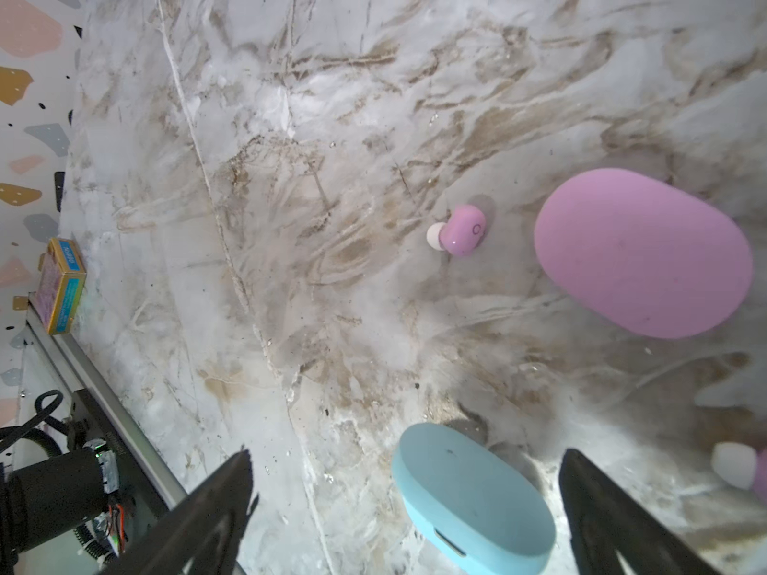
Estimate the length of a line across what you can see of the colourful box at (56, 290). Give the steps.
Physical size ~ 9.9 cm
Edges: (46, 327), (71, 240)
Size in the image = sqrt((71 - 46)**2 + (327 - 240)**2) = 91 px
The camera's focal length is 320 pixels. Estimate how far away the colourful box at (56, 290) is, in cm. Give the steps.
Distance = focal length * physical size / size in the image = 320 * 9.9 / 91 = 34.8 cm
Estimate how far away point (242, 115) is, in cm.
22.9
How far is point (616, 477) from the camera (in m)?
0.123
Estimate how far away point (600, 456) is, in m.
0.126
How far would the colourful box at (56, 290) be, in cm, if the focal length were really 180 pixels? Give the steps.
Distance = focal length * physical size / size in the image = 180 * 9.9 / 91 = 19.6 cm
